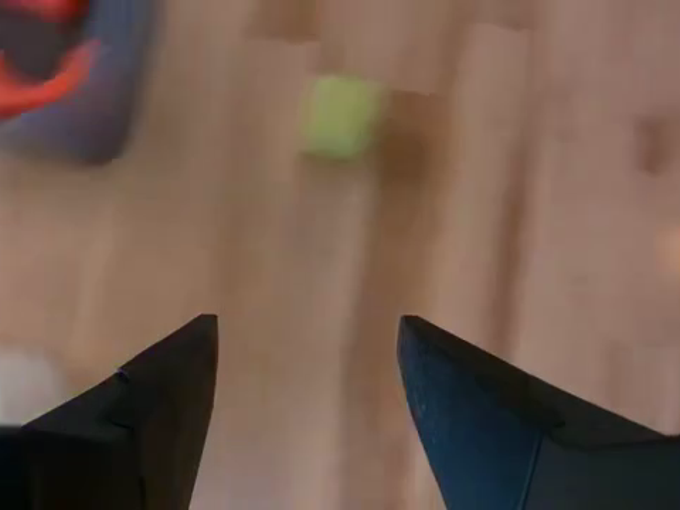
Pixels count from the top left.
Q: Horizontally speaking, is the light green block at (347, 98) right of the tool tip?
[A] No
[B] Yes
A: [B] Yes
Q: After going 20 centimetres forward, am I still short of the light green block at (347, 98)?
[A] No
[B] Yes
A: [A] No
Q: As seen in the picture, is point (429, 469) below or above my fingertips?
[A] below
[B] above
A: [A] below
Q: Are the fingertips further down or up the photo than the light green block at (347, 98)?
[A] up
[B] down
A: [B] down
